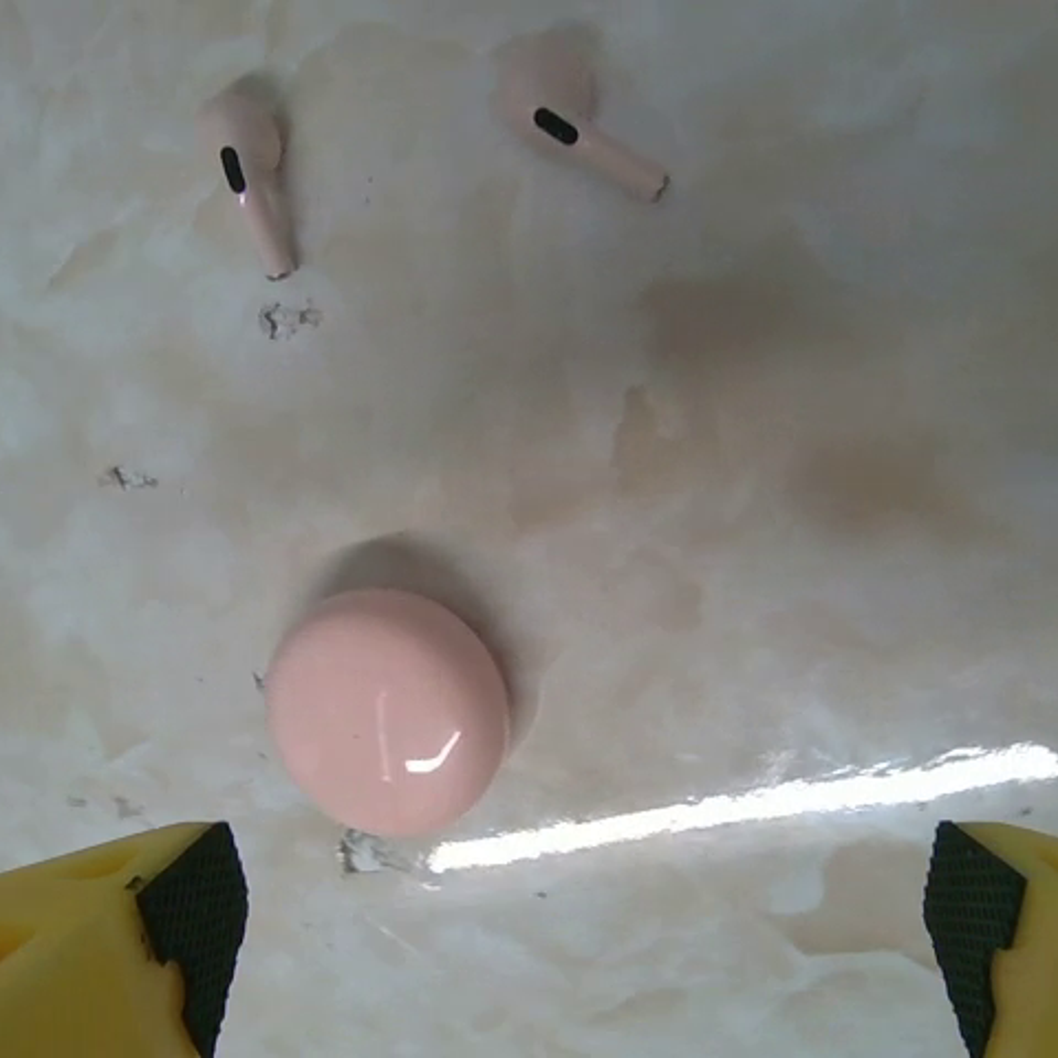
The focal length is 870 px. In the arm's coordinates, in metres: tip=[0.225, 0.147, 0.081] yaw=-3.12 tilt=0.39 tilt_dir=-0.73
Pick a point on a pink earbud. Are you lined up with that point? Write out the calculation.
Pink earbud: at (236, 122)
Where the gripper would land: (696, 658)
Error right in the picture ≈ -0.090 m
Error up in the picture ≈ 0.100 m
Picture right, in the arm's axes = (cos(yaw), sin(yaw)) = (cos(-3.12), sin(-3.12)) = (-1.000, -0.022)
Picture up, in the arm's axes = (-sin(yaw), cos(yaw)) = (0.022, -1.000)
Move = error right × picture right + error up × picture up = -0.090 × (-1.000, -0.022) + 0.100 × (0.022, -1.000) = (0.092, -0.098) m
New position = tip + move = (0.225, 0.147) + (0.092, -0.098) = (0.317, 0.049) m
Length of the move = √(0.092² + (-0.098)²) = 0.134 m
Lined up (within 0.02 m)? 0.134 ≥ 0.02, so no
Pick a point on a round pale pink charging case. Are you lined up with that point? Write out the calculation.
Round pale pink charging case: at (389, 695)
Where the gripper would land: (696, 658)
Error right in the picture ≈ -0.055 m
Error up in the picture ≈ -0.008 m
Picture right, in the arm's axes = (cos(yaw), sin(yaw)) = (cos(-3.12), sin(-3.12)) = (-1.000, -0.022)
Picture up, in the arm's axes = (-sin(yaw), cos(yaw)) = (0.022, -1.000)
Move = error right × picture right + error up × picture up = -0.055 × (-1.000, -0.022) + (-0.008) × (0.022, -1.000) = (0.055, 0.009) m
New position = tip + move = (0.225, 0.147) + (0.055, 0.009) = (0.280, 0.156) m
Length of the move = √(0.055² + 0.009²) = 0.056 m
Lined up (within 0.02 m)? 0.056 ≥ 0.02, so no
